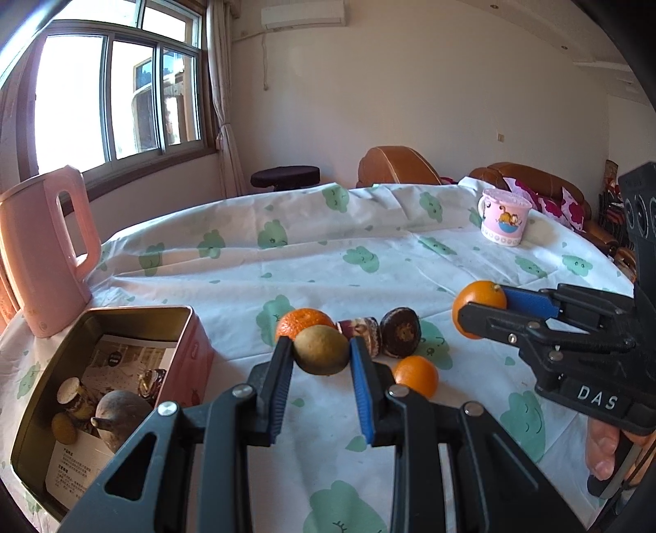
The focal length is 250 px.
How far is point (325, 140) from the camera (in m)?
2.158
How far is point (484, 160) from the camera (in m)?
2.071
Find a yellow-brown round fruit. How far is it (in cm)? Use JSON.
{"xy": [322, 348], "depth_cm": 10.7}
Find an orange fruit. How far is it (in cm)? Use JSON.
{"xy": [415, 372], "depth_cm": 14.6}
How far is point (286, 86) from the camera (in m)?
1.862
